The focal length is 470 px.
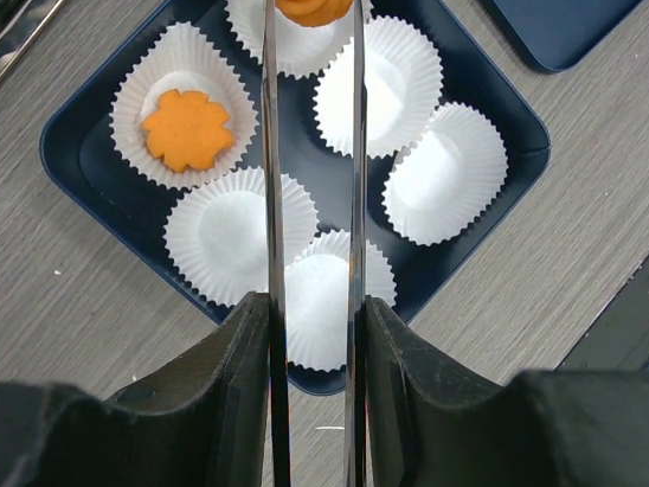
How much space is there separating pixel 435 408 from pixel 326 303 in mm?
222

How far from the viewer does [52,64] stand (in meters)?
0.24

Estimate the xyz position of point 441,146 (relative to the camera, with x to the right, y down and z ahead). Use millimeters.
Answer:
(66, -55, 264)

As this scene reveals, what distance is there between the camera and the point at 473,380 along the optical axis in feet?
0.26

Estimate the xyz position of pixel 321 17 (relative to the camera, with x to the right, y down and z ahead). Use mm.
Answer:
(-1, -76, 157)

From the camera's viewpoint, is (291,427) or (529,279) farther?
(529,279)

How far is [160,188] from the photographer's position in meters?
0.25

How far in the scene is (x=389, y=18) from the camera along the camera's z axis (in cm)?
24.4

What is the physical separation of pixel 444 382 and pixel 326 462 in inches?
9.73

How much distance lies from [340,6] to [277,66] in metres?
0.09

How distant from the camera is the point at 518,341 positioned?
31.3 cm

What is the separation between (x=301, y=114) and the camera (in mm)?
267

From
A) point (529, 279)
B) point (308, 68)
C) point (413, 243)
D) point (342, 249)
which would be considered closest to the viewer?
point (308, 68)

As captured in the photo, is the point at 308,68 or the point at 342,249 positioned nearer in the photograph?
the point at 308,68

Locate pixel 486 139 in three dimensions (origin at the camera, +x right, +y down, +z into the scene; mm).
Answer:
(92, -59, 264)

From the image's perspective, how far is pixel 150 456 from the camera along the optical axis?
37 mm

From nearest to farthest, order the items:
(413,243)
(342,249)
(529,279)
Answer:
(342,249) < (413,243) < (529,279)

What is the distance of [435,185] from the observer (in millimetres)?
267

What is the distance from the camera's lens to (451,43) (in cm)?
24.1

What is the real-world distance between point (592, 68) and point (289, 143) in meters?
0.21

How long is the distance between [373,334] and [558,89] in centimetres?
26.6

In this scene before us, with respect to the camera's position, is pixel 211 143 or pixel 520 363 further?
pixel 520 363

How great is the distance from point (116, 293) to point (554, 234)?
277mm
